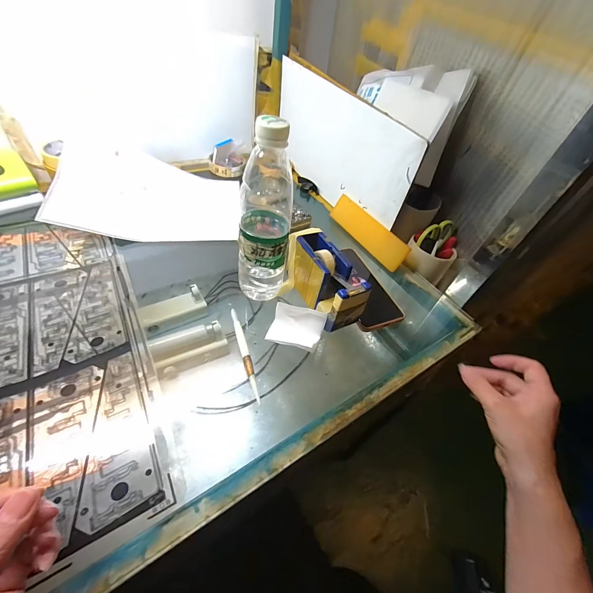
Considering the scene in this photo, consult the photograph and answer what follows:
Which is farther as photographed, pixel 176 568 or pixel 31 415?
pixel 176 568

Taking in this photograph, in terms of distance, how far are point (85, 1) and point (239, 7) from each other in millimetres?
323

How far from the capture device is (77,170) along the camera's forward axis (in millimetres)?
466

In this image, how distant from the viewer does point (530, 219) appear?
13.72 inches

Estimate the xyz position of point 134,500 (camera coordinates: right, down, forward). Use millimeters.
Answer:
(-138, 174, 244)

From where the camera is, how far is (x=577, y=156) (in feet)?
0.979

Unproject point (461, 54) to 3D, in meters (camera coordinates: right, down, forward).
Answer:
(0.264, -0.387, 0.458)

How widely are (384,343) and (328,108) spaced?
0.481m

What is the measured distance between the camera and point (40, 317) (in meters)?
0.353

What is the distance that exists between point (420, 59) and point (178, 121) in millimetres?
540

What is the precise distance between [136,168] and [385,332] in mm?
588

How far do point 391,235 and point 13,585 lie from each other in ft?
1.850

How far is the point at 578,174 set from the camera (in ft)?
0.991

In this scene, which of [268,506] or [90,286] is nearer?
[90,286]

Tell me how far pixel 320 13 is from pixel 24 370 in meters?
0.949

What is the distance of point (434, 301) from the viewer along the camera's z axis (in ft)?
1.670

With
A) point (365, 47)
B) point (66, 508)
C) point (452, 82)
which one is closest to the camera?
point (66, 508)

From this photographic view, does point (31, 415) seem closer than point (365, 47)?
Yes

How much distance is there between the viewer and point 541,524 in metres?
0.256

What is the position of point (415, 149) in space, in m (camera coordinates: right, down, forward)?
(0.173, -0.213, 0.415)

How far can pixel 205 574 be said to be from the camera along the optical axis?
0.385 m

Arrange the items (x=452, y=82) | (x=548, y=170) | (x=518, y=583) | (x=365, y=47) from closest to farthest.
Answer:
(x=518, y=583) → (x=548, y=170) → (x=452, y=82) → (x=365, y=47)

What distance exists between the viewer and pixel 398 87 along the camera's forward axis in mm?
496
